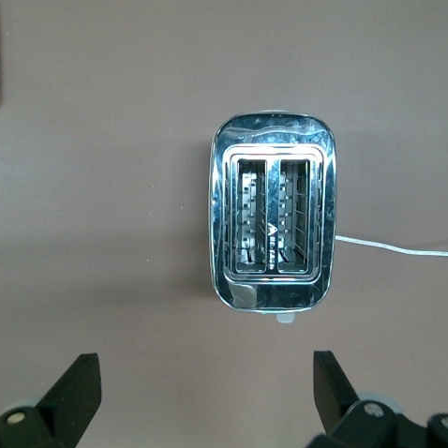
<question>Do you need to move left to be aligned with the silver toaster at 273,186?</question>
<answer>No.</answer>
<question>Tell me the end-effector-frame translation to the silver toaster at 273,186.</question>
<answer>6.5 cm right, then 7.5 cm up, then 28.6 cm forward.</answer>
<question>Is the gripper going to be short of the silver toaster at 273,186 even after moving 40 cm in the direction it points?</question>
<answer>No.</answer>
